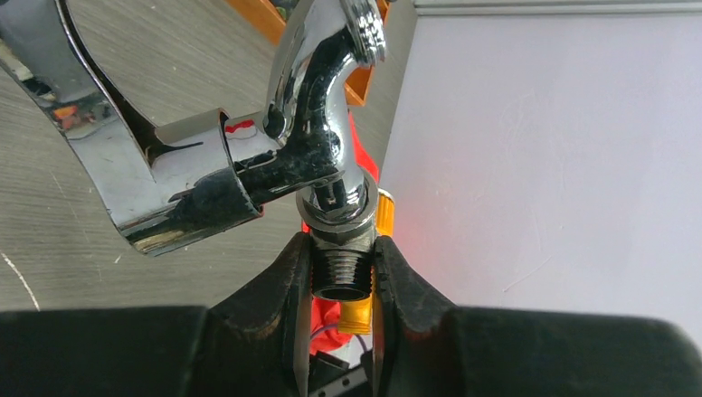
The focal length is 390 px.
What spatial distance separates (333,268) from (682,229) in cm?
80.4

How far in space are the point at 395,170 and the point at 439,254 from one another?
211mm

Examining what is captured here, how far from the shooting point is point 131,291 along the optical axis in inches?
14.71

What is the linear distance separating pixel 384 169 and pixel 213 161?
81.5cm

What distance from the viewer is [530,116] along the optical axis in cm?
80.3

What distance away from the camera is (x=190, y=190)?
10.3 cm

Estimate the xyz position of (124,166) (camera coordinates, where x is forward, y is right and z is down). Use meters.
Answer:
(0.100, -0.059, -0.008)

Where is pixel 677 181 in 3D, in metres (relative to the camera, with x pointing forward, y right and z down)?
(0.694, 0.577, -0.030)

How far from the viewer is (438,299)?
8.6 cm

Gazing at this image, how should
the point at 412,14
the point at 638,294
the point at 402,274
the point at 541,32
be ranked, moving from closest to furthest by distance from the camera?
the point at 402,274, the point at 638,294, the point at 541,32, the point at 412,14

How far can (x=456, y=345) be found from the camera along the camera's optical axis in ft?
0.131

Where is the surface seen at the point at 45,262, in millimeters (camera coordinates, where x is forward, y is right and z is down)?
(299, -240, 50)

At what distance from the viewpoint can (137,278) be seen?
0.376m

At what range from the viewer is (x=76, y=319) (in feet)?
0.110

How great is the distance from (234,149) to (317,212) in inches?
1.25

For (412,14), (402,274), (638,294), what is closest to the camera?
(402,274)

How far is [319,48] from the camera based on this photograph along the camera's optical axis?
0.096 metres

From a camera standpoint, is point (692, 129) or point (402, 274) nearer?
point (402, 274)

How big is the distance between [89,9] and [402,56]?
0.683 m

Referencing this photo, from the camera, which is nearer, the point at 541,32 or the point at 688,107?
the point at 688,107

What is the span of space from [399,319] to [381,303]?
0.021 meters

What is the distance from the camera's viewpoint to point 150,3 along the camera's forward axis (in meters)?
0.334
